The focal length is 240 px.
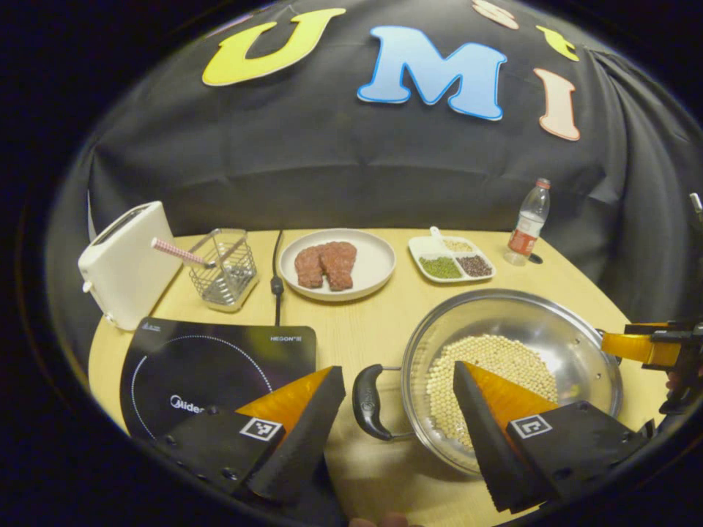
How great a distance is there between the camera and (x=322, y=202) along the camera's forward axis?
0.55 meters

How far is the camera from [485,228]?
0.61 meters

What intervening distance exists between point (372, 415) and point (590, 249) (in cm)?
109.0

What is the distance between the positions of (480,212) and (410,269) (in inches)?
13.11

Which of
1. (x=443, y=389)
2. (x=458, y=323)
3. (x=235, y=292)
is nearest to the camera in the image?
(x=443, y=389)

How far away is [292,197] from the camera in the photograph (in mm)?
535

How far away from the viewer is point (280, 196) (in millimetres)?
531

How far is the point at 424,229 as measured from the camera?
1.954 ft

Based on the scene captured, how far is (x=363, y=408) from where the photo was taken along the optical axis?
152mm

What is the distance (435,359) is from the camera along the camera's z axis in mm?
243

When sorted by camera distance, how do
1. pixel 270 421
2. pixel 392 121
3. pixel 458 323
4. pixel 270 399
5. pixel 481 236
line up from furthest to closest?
pixel 481 236
pixel 392 121
pixel 458 323
pixel 270 399
pixel 270 421

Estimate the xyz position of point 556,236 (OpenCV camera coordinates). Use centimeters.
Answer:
(73.8, -12.0, 60.9)

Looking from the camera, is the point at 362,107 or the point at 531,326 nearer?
the point at 531,326

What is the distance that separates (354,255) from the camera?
467mm

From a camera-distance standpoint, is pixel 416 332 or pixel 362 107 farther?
pixel 362 107

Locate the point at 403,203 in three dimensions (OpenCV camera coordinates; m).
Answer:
(0.126, -0.171, 0.560)

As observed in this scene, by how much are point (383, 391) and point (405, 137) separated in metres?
0.54

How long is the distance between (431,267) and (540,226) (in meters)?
0.28

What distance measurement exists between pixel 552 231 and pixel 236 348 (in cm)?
95.4

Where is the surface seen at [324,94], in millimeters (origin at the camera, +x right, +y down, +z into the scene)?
(-79, -397, 364)

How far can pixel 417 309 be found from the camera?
1.152 ft

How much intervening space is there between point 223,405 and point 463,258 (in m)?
0.49

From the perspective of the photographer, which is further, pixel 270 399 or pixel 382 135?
pixel 382 135
